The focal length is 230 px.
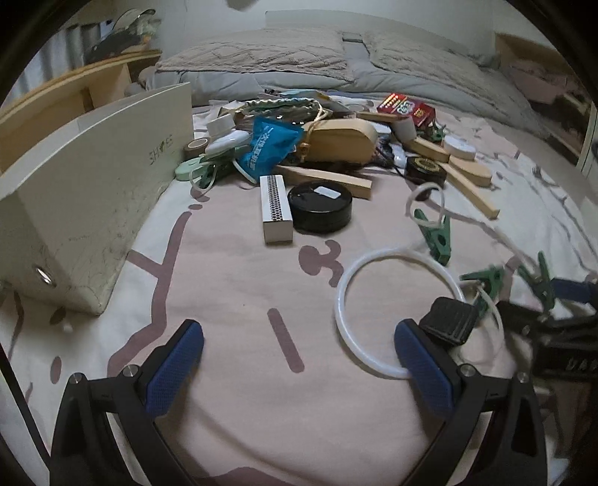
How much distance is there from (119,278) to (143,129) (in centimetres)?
14.0

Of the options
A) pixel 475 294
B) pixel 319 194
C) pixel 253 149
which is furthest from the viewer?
pixel 253 149

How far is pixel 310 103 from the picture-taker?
0.651ft

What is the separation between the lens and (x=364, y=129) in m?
0.175

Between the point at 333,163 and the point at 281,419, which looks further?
the point at 333,163

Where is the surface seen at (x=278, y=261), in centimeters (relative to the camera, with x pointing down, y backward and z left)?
(0.3, -14.5, 1.1)

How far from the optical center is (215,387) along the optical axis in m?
0.094

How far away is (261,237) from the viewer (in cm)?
15.9

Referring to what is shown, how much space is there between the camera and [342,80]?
585 millimetres

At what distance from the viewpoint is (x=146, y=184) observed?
0.186 m

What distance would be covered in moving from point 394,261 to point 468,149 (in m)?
0.248

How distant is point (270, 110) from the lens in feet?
0.669

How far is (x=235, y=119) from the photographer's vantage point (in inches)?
8.43

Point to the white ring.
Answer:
(342, 291)

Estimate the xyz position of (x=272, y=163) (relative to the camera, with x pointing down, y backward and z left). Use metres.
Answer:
(-0.082, -0.192, 0.022)

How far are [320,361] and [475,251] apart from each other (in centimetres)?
14.5

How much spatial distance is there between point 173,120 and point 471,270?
342 mm

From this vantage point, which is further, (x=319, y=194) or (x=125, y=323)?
(x=319, y=194)
